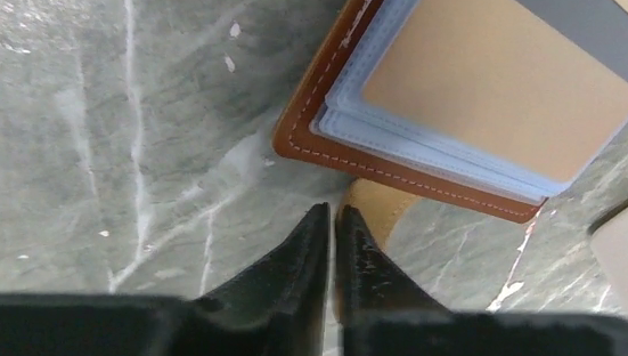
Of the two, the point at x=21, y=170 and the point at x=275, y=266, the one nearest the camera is the point at x=275, y=266.
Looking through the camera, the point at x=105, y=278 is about six inches away.
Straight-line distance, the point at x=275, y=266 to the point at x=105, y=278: four inches.
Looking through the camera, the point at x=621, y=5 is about four inches away.
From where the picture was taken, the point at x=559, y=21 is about four inches away.
